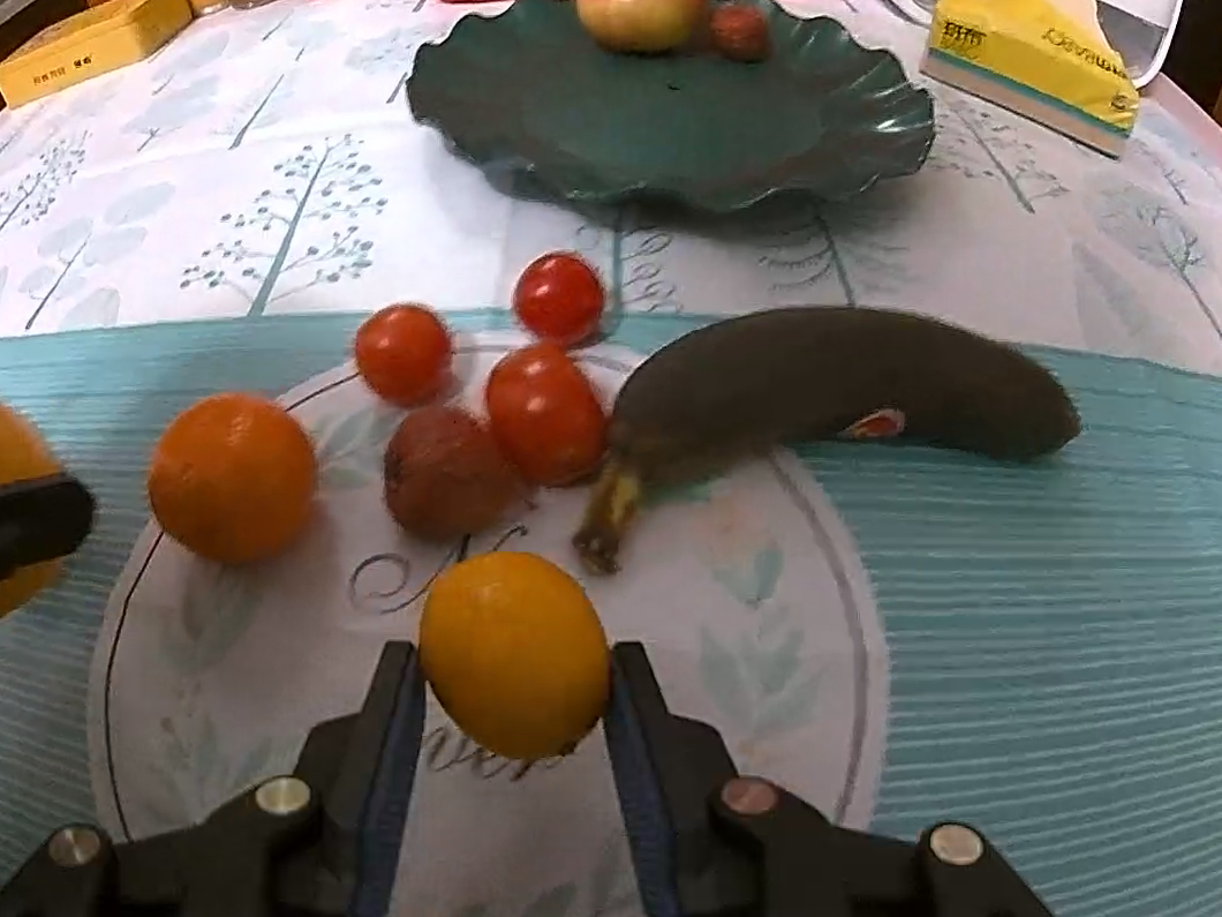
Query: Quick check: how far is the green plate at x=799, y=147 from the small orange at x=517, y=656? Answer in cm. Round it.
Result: 26cm
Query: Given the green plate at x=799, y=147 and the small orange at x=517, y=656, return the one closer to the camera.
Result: The small orange
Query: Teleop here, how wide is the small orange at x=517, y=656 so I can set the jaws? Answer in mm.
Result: 30mm
